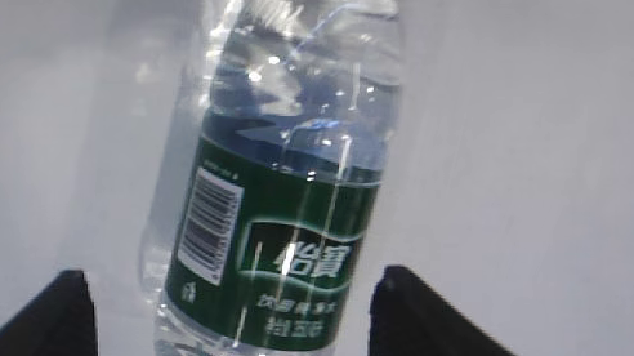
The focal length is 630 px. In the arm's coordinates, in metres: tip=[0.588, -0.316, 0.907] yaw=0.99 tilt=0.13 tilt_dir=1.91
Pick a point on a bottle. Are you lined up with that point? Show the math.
Bottle: pixel (299, 120)
Going straight down, the gripper lands at: (206, 158)
Gap right in the image ≈ 0.025 m
Gap up in the image ≈ 0.014 m
Image right, in the arm's axes = (cos(yaw), sin(yaw)) = (cos(0.99), sin(0.99)) = (0.549, 0.836)
Image up, in the arm's axes = (-sin(yaw), cos(yaw)) = (-0.836, 0.549)
Move = gap right × image right + gap up × image up = 0.025 × (0.549, 0.836) + 0.014 × (-0.836, 0.549) = (0.002, 0.029) m
Goal = tip + move = (0.588, -0.316) + (0.002, 0.029) = (0.590, -0.287) m
Distance to move = √(0.002² + 0.029²) = 0.029 m
Lined up (within 0.02 m)? 0.029 ≥ 0.02, so no
